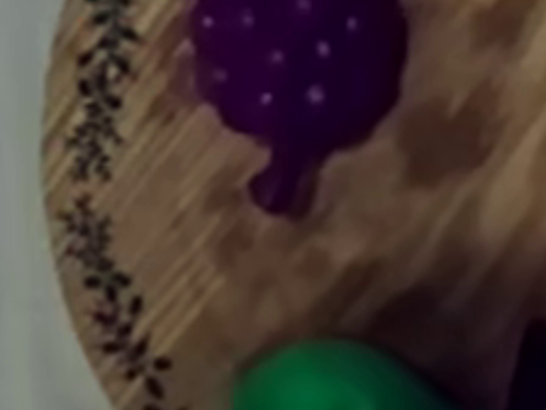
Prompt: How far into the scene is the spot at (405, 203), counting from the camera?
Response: 320 millimetres

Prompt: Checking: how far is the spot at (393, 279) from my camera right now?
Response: 324 millimetres

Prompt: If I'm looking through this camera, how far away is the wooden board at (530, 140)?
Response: 302 millimetres

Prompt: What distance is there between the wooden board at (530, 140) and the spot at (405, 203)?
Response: 48 millimetres

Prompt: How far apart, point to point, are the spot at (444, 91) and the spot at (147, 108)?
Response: 109 millimetres

